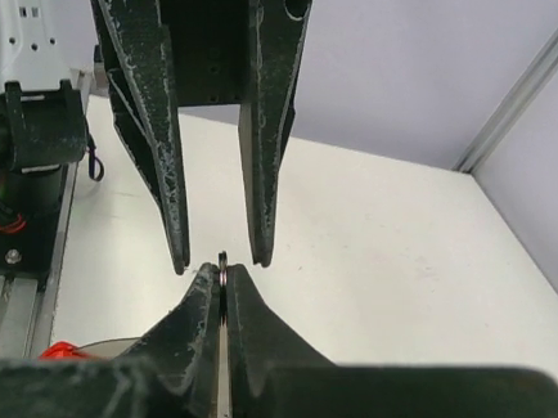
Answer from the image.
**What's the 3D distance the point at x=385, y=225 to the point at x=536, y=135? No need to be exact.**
35 centimetres

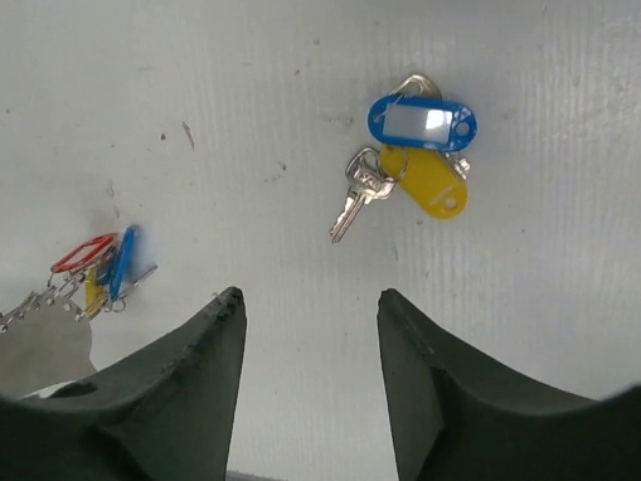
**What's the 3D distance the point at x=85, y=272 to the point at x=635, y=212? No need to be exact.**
30 centimetres

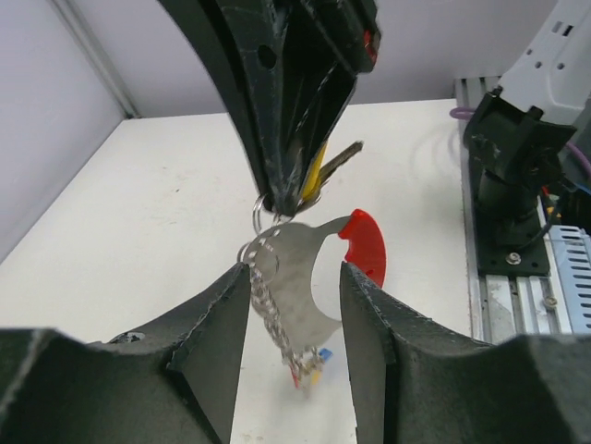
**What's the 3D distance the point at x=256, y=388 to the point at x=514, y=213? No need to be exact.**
34 centimetres

